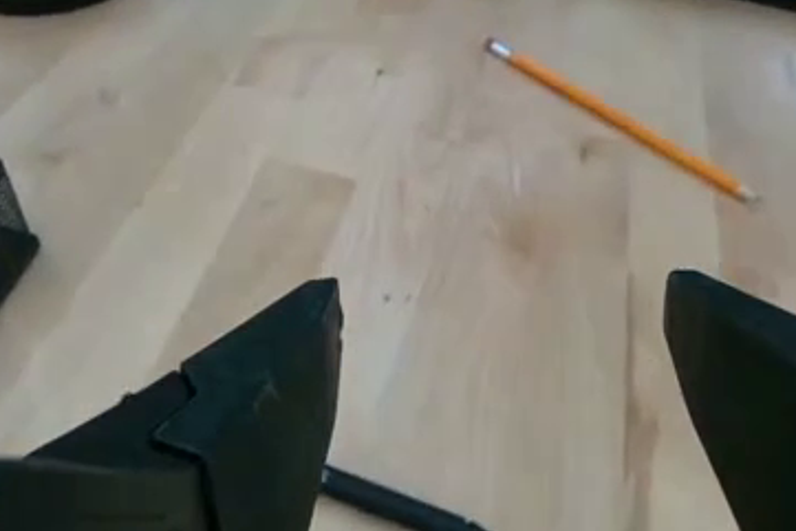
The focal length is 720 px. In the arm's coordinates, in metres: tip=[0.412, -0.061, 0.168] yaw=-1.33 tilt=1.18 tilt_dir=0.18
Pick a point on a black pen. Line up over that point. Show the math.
Black pen: pixel (409, 514)
Where the gripper would land: below the image
Error right in the image ≈ 0.006 m
Error up in the image ≈ 0.034 m
Image right, in the arm's axes = (cos(yaw), sin(yaw)) = (cos(-1.33), sin(-1.33)) = (0.238, -0.971)
Image up, in the arm's axes = (-sin(yaw), cos(yaw)) = (0.971, 0.238)
Move = error right · image right + error up · image up = 0.006 · (0.238, -0.971) + 0.034 · (0.971, 0.238) = (0.034, 0.002) m
New position = tip + move = (0.412, -0.061) + (0.034, 0.002) = (0.446, -0.059) m
Length of the move = √(0.034² + 0.002²) = 0.034 m
Lined up before moving (within 0.02 m)? 0.034 ≥ 0.02, so no
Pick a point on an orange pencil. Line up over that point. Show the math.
Orange pencil: pixel (618, 117)
Where the gripper would land: below the image
Error right in the image ≈ 0.123 m
Error up in the image ≈ 0.266 m
Image right, in the arm's axes = (cos(yaw), sin(yaw)) = (cos(-1.33), sin(-1.33)) = (0.238, -0.971)
Image up, in the arm's axes = (-sin(yaw), cos(yaw)) = (0.971, 0.238)
Move = error right · image right + error up · image up = 0.123 · (0.238, -0.971) + 0.266 · (0.971, 0.238) = (0.288, -0.056) m
New position = tip + move = (0.412, -0.061) + (0.288, -0.056) = (0.700, -0.117) m
Length of the move = √(0.288² + (-0.056)²) = 0.293 m
Lined up before moving (within 0.02 m)? 0.293 ≥ 0.02, so no
